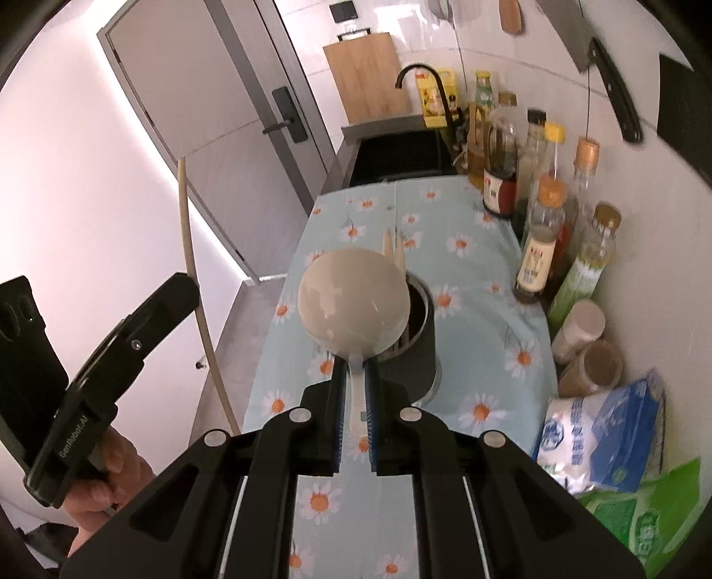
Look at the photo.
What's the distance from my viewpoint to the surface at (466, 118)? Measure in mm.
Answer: ~771 millimetres
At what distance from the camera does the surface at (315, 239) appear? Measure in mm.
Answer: ~609 millimetres
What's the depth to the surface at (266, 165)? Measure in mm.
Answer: ~1198 millimetres
